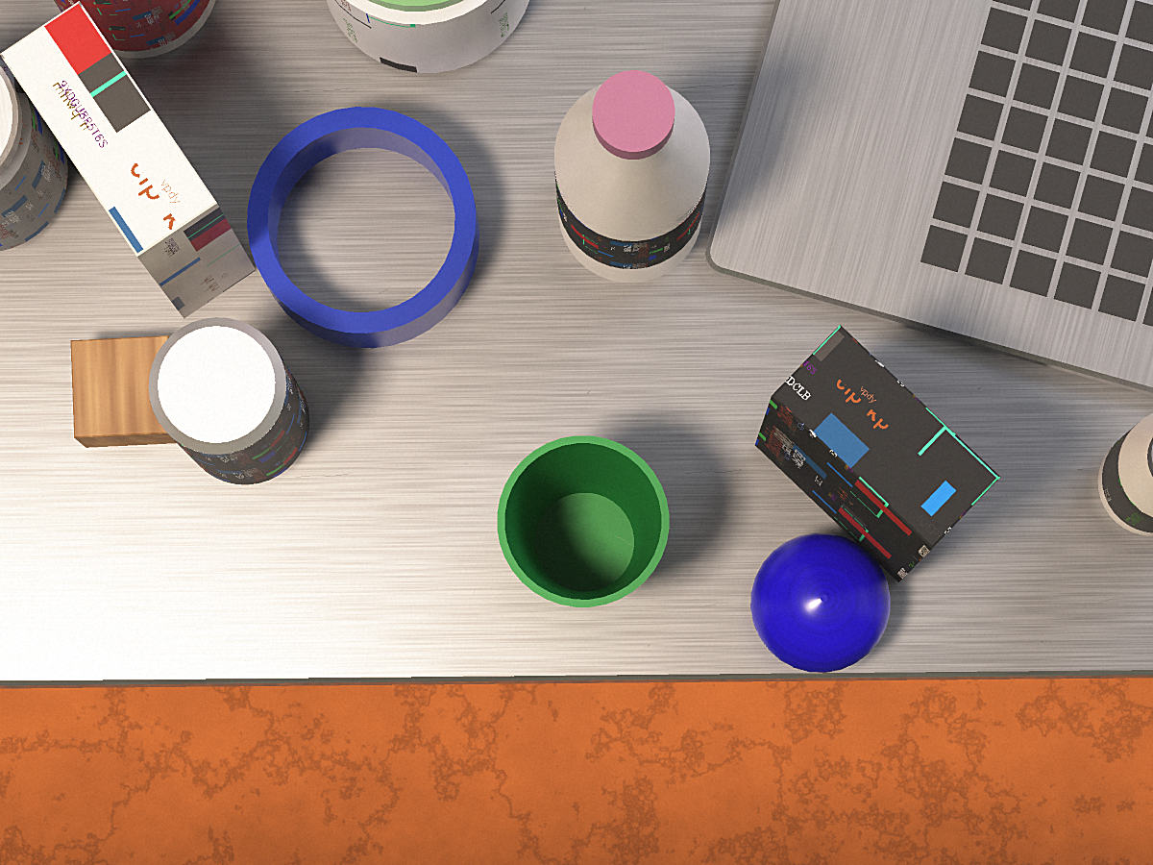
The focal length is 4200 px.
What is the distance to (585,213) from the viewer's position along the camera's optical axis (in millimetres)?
1611

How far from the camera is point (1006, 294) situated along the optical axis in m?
1.736

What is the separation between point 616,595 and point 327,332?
0.583 feet

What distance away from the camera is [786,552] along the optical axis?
5.557ft

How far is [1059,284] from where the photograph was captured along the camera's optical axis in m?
1.735

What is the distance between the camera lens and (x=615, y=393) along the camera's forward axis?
1745 mm

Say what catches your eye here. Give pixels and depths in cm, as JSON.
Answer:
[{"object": "box", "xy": [871, 454], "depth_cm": 156.0}, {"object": "ball", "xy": [820, 603], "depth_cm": 167.8}]

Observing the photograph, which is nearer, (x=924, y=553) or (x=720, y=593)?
(x=924, y=553)

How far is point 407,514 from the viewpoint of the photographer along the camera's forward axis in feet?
5.709

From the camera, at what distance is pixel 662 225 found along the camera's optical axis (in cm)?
161.2

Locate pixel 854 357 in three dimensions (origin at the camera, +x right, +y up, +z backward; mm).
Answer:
(103, 28, -1564)

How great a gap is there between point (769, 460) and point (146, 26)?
1.022 feet

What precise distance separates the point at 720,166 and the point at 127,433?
0.271 meters

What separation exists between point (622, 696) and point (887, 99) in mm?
891

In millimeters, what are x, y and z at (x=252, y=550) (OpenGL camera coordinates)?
(-134, -49, -1739)

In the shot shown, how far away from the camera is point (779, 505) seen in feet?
5.706

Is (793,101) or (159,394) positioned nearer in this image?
(159,394)

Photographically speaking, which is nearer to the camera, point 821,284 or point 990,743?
point 821,284
